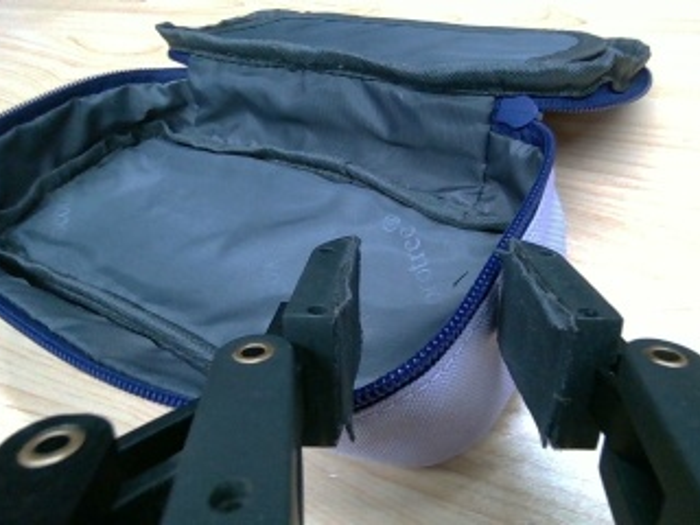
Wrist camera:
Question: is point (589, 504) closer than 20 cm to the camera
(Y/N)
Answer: Y

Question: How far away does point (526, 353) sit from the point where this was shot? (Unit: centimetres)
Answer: 8.3

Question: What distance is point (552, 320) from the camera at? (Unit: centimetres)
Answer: 7.2

